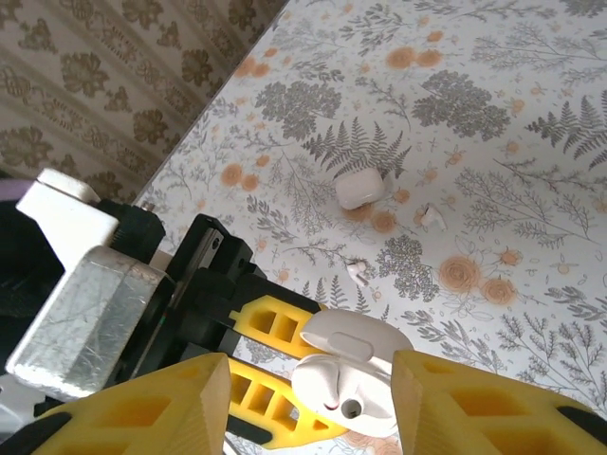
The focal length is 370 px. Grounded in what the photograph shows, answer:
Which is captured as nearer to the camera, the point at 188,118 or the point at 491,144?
the point at 491,144

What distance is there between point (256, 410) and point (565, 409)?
4.61 inches

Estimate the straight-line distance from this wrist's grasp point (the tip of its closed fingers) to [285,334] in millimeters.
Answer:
71

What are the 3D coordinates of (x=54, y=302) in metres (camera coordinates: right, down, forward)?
(-0.070, 0.021, 0.102)

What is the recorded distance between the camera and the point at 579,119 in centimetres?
41.2

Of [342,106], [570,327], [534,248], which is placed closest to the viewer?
[570,327]

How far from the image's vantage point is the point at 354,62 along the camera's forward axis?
0.57 meters

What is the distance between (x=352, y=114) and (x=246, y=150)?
176 mm

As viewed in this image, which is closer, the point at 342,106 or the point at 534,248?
the point at 534,248

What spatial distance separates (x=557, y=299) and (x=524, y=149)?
0.17 metres

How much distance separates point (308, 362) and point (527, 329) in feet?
1.02

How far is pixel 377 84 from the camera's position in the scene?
1.758 ft

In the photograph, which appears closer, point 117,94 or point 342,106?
point 342,106

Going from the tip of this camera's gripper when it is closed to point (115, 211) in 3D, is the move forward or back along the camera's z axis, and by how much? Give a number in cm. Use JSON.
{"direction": "forward", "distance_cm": 2.6}

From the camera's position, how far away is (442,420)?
2.38 inches

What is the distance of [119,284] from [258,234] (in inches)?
16.51

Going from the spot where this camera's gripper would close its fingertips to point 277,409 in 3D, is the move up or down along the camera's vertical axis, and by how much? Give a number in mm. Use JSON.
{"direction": "down", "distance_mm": 39}

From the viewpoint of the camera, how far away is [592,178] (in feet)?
1.26

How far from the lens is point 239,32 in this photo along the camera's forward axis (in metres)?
0.72

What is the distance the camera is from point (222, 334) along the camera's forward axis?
18.3cm

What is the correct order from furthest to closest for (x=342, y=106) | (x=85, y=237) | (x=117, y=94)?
(x=117, y=94)
(x=342, y=106)
(x=85, y=237)

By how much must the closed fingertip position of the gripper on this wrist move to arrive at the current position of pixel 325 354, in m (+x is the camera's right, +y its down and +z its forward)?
(0.007, 0.017, 0.059)

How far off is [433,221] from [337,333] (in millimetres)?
329

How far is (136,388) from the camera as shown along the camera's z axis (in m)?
0.07

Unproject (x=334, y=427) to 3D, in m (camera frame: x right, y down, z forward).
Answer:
(0.011, 0.082, 0.150)

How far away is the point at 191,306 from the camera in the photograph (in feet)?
0.53

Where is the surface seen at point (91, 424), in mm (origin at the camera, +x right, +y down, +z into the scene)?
(-35, 33, 60)
